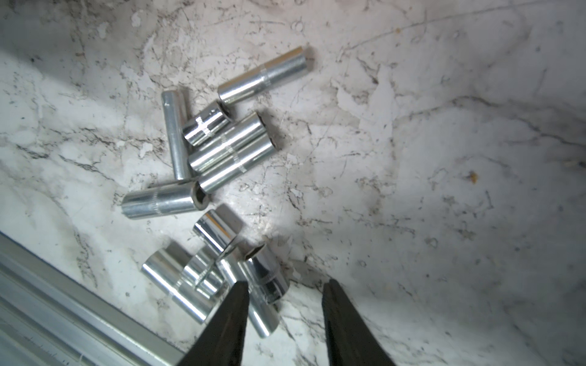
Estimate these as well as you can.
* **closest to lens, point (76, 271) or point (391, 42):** point (391, 42)
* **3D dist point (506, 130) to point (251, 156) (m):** 0.123
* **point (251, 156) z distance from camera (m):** 0.109
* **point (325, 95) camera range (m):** 0.110
